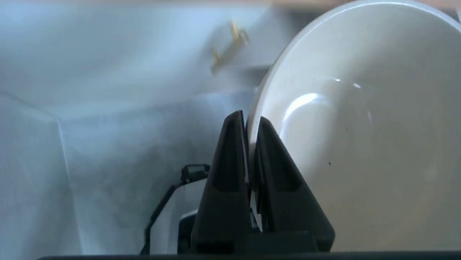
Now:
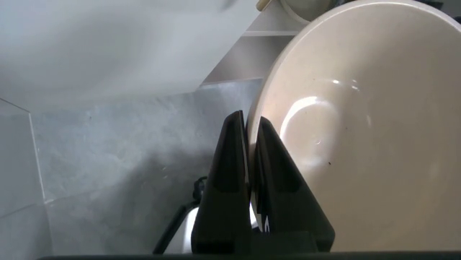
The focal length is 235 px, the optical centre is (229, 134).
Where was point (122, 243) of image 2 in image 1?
[126, 218]
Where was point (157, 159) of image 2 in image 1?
[154, 153]
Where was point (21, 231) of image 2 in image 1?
[55, 204]
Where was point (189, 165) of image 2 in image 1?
[180, 159]
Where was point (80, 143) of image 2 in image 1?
[95, 140]
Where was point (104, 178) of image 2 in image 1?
[112, 168]
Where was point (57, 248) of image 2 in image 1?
[78, 219]
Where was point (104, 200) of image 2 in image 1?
[113, 185]
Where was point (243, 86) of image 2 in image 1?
[226, 96]
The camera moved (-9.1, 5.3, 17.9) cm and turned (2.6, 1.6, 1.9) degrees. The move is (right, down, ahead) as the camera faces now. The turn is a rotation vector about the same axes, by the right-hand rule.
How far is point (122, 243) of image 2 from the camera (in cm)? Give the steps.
Match in image 1: (126, 218)
Lens distortion: small
With the camera's turn undone = (126, 218) rotated by (-2.6, -1.6, -1.9) degrees = (119, 235)
Parallax in y = 235 - 243 = -8 px, too small to triangulate
Depth ≈ 68.7 cm
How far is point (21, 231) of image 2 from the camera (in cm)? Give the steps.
Match in image 1: (55, 204)
Lens distortion: small
With the camera's turn undone = (55, 204) rotated by (-2.6, -1.6, -1.9) degrees = (45, 224)
Parallax in x = 45 - 21 = 24 px
Pixels from centre = 45 - 229 = -184 px
Depth = (focal length × move right - pixels from centre × move ahead) / parallax = (235 × (-9.1) - (-184) × 17.9) / 24 = (-2138.5 - (-3293.6)) / 24 = 1155.1 / 24 = 48.1 cm
